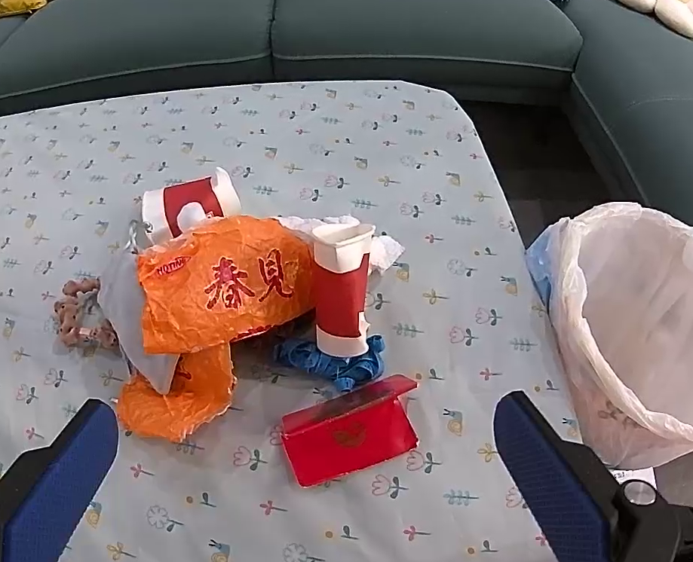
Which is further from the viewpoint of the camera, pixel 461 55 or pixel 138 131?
pixel 461 55

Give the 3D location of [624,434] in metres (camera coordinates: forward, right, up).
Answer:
(0.319, 0.232, -0.127)

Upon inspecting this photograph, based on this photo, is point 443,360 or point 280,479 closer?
point 280,479

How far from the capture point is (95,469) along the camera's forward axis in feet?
0.30

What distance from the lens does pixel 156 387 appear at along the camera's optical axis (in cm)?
30.1

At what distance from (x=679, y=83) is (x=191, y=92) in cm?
93.5

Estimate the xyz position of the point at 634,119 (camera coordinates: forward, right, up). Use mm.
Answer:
(714, 550, 293)

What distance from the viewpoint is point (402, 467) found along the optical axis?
0.30 meters

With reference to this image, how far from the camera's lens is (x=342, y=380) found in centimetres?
32.6

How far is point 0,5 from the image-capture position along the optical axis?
0.83 metres

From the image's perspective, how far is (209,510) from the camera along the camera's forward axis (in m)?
0.28

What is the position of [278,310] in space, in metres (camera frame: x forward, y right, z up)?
(0.314, -0.046, -0.020)

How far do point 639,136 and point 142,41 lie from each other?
0.99 meters

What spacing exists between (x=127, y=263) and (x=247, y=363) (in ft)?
0.38

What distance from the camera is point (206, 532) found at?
267 millimetres

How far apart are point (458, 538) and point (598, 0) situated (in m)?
1.30

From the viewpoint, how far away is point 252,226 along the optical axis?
315mm

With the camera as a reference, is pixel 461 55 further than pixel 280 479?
Yes

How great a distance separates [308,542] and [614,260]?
1.407 feet

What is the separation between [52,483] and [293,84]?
56.6 cm

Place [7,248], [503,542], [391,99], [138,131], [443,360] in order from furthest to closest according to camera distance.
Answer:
[391,99]
[138,131]
[7,248]
[443,360]
[503,542]

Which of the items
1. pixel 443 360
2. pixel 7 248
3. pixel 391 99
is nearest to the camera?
pixel 443 360

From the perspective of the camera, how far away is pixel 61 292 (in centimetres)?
36.6
